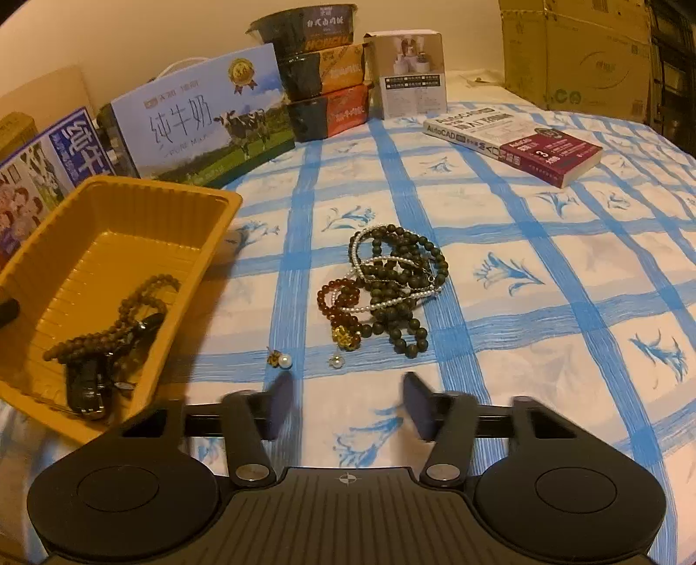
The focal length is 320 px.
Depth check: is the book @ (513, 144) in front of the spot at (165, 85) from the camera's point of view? nope
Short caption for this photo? Beaded jewelry on a cloth-covered table
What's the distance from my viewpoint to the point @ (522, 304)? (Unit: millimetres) about 218 mm
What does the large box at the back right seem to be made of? Brown cardboard
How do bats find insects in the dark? Many bats use echolocation, making high-pitched calls and listening for the echoes.
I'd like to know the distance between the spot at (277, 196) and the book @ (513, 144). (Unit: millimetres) about 339 mm
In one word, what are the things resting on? Tablecloth
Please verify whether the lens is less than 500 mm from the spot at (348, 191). yep
